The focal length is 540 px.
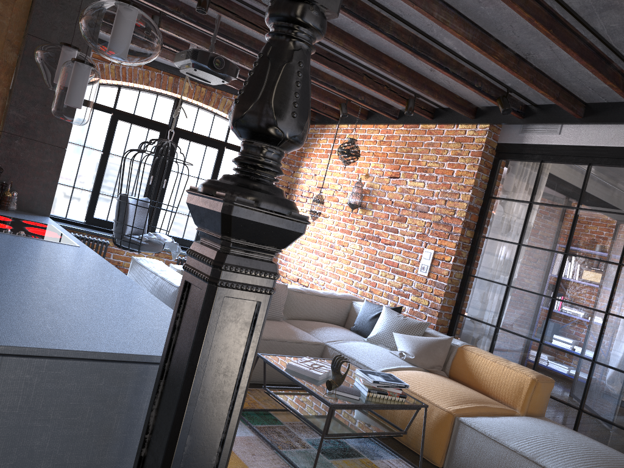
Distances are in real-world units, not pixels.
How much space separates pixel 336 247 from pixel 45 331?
5.09 m

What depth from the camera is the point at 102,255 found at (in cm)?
666

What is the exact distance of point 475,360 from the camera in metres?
4.18

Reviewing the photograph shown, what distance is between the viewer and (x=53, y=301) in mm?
1602

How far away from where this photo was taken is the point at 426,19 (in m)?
3.48

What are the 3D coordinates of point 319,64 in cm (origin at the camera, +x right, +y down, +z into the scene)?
(6, -148, 460)

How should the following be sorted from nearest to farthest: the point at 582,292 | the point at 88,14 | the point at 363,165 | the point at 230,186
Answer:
the point at 230,186 < the point at 88,14 < the point at 582,292 < the point at 363,165

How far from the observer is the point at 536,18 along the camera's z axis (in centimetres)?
286

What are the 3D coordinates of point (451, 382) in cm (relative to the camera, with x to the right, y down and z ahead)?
(101, 105, 393)

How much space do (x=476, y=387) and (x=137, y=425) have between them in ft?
10.8

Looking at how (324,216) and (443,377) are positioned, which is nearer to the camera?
(443,377)

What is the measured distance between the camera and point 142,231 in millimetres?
5642

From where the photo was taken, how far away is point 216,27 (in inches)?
166

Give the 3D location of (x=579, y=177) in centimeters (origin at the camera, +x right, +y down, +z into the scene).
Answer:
(218, -49, 439)

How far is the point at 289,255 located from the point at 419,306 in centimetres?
233

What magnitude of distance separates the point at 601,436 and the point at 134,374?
3.76m

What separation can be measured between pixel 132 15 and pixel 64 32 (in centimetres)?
177

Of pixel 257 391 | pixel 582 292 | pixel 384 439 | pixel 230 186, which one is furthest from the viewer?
pixel 582 292

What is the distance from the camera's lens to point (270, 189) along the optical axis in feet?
3.55

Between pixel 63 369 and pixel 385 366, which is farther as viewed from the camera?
pixel 385 366

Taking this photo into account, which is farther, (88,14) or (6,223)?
(6,223)

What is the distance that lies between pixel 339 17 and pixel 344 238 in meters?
2.89

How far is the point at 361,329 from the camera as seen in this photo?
4932 millimetres
